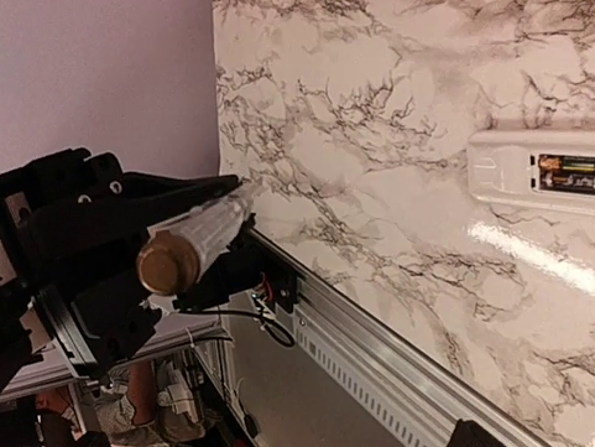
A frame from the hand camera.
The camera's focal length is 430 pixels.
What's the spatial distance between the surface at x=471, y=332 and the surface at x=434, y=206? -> about 107 millimetres
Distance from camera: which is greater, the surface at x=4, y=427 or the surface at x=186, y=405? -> the surface at x=186, y=405
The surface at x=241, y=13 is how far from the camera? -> about 534 millimetres
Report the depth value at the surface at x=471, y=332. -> about 321 millimetres
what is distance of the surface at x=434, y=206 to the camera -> about 332 millimetres
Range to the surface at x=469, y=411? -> about 333 millimetres
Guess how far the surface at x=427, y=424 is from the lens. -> about 382 millimetres
